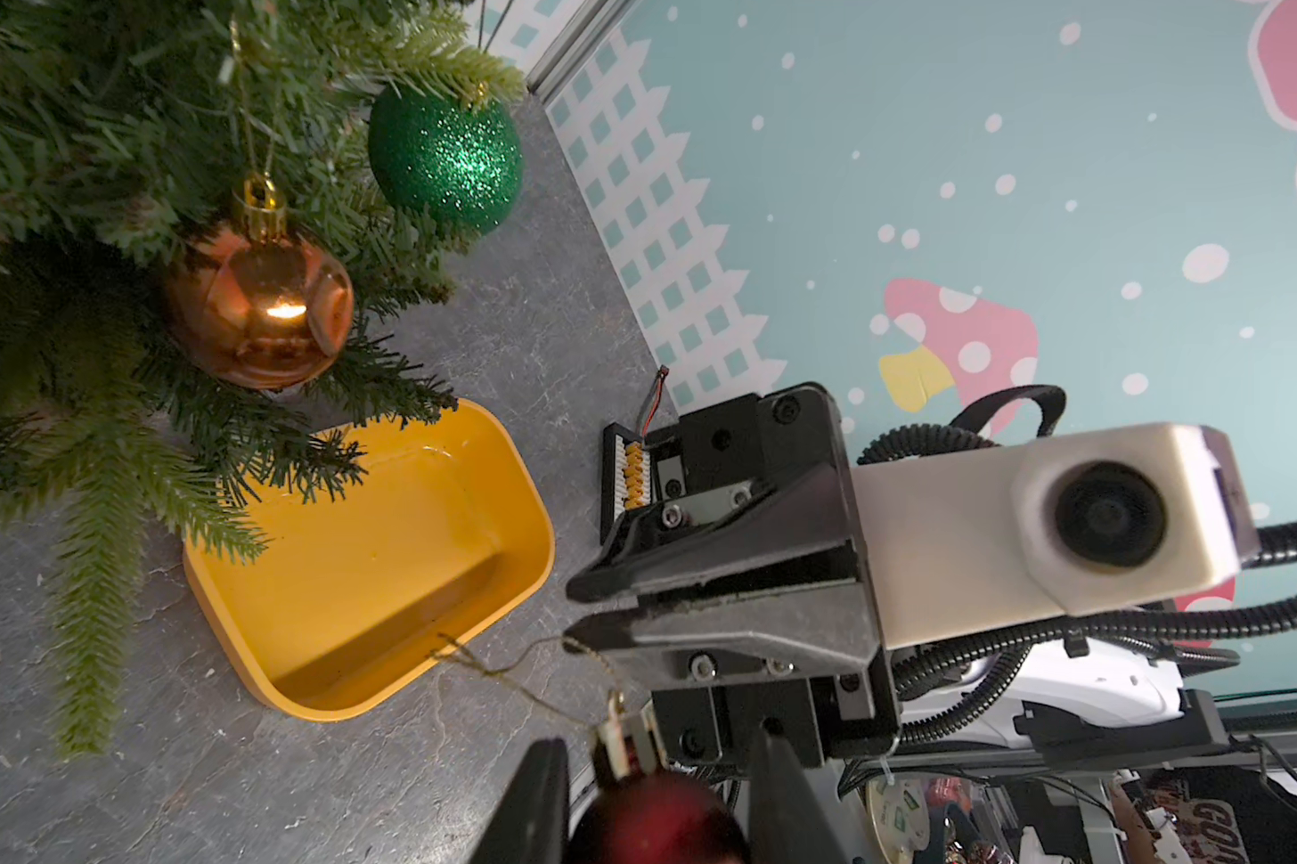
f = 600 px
What does the amber-copper bauble at pixel x=261, y=295 measure across? Round it. Reply in plain English.

4 cm, roughly.

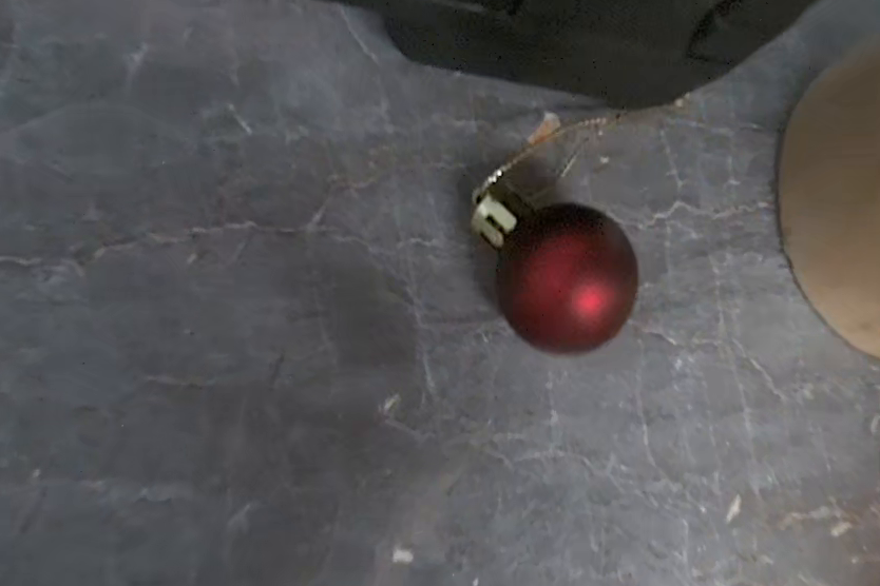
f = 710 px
What does the tiny dark red bauble at pixel x=566, y=256 measure across? Round it. Reply in plain English.

3 cm, roughly.

